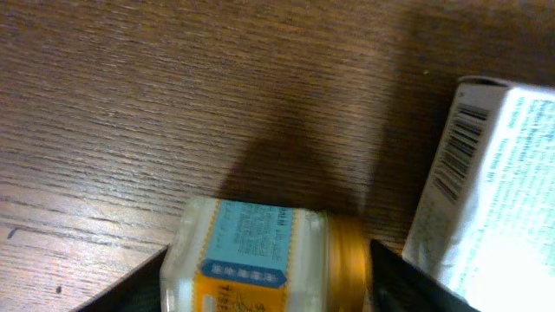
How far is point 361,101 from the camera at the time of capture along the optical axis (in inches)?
3.64

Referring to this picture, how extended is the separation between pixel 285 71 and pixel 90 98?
68 mm

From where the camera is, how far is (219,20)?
0.286 ft

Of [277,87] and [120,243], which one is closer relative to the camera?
[277,87]

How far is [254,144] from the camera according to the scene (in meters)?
0.10

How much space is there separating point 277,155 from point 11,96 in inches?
3.76

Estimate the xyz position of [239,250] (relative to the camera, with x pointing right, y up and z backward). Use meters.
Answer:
(-0.010, -0.023, -0.070)

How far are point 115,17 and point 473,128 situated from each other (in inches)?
4.34

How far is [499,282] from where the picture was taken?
76 mm

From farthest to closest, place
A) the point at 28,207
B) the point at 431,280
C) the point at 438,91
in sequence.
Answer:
the point at 28,207
the point at 438,91
the point at 431,280

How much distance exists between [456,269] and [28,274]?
167mm

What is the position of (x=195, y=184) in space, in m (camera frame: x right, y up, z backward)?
(-0.031, -0.010, -0.105)

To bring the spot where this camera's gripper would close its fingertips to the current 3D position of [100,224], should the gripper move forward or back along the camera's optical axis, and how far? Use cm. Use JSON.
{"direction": "forward", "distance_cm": 1.7}

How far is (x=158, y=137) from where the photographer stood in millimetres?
100

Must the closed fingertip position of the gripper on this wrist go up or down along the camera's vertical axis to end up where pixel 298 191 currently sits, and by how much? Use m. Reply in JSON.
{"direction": "up", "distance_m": 0.021}

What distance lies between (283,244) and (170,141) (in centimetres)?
5.6

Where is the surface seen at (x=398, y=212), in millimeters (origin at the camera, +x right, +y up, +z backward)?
(44, -21, -104)

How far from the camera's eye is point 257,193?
0.343 feet

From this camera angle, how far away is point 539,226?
7.1cm

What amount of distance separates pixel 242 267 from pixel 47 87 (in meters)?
0.09

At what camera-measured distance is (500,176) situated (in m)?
0.07

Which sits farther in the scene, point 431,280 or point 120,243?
point 120,243

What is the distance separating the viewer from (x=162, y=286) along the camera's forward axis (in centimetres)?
7.2

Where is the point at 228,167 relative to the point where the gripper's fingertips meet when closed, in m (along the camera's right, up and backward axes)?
(-0.017, 0.030, -0.007)

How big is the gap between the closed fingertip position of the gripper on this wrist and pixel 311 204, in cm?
2.3

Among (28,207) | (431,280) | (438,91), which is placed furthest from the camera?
(28,207)

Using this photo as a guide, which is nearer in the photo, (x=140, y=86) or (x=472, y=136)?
(x=472, y=136)
